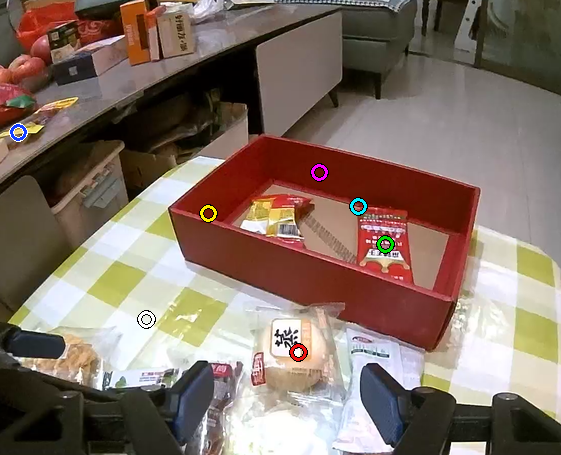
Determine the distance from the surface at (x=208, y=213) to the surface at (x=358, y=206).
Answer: Just about 0.182 m.
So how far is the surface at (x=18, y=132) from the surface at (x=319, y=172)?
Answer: Looks like 0.400 m.
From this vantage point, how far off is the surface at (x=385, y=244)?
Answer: The depth is 0.394 m.
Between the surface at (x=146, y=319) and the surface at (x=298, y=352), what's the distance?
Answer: That's roughly 0.167 m.
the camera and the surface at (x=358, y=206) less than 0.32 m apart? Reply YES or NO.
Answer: NO
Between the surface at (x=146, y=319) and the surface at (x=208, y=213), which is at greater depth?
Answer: I think the surface at (x=208, y=213).
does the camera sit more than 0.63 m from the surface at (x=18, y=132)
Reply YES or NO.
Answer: NO
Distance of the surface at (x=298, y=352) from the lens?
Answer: 0.275 m from the camera.
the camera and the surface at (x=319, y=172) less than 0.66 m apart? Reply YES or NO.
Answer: YES
